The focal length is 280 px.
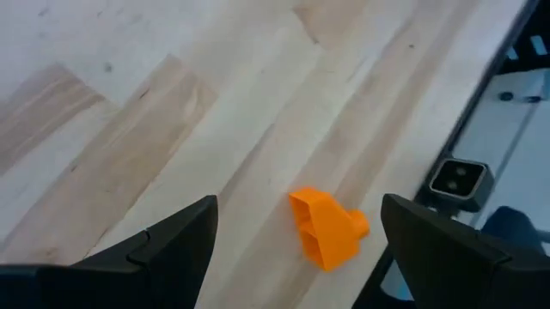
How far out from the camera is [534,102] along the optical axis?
2.066 meters

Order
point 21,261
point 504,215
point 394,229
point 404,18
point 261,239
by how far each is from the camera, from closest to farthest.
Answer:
point 394,229
point 21,261
point 261,239
point 404,18
point 504,215

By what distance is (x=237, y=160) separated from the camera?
212 millimetres

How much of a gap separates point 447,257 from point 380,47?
23.8 centimetres

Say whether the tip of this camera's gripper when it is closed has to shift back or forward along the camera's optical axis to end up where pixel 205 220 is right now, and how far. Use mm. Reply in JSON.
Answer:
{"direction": "back", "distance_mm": 18}

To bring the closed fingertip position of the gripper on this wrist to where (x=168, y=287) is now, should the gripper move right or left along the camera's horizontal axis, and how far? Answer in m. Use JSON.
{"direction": "left", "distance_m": 0.037}

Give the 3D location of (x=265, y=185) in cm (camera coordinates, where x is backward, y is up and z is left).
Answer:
(-22.4, -2.3, 0.9)

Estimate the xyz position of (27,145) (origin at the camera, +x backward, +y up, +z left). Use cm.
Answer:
(-15.6, 0.7, 14.1)

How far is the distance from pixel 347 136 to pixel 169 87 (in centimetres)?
15.7

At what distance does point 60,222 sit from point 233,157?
0.114m

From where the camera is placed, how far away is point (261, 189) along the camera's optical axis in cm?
22.3

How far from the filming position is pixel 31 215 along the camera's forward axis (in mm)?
159

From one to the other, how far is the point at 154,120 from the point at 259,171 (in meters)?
0.084

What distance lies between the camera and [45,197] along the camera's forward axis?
161mm

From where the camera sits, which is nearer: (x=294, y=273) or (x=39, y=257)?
(x=39, y=257)

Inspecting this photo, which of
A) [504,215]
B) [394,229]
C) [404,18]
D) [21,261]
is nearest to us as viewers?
[394,229]

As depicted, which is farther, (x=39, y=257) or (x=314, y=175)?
(x=314, y=175)

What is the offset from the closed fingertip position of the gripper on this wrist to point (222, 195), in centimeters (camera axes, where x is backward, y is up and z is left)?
(-9.9, -1.0, 5.1)

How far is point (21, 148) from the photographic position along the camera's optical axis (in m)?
0.154

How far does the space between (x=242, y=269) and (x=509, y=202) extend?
8.303ft

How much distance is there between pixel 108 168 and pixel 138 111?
0.041 meters

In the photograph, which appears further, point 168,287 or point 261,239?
point 261,239

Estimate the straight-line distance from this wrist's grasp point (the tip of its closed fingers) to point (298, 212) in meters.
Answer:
0.128

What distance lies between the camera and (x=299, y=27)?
22.4 cm

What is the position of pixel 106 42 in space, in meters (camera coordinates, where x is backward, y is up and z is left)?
(-0.167, 0.070, 0.104)

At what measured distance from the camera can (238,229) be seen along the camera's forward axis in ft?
0.713

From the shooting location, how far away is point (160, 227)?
76 mm
